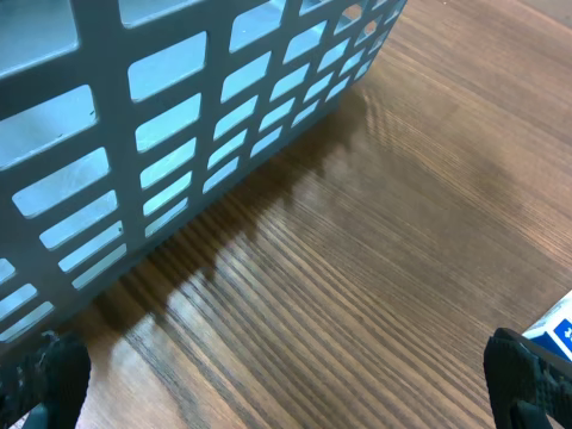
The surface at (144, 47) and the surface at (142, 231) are 11 cm apart.
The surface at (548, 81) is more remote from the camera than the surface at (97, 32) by 33 cm.
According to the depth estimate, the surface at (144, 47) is 10 cm from the camera.
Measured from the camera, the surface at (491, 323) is 25 cm away.
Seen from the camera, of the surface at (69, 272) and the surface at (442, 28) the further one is the surface at (442, 28).
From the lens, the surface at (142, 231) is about 19 cm away.
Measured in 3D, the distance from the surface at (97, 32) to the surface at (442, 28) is 45 cm.
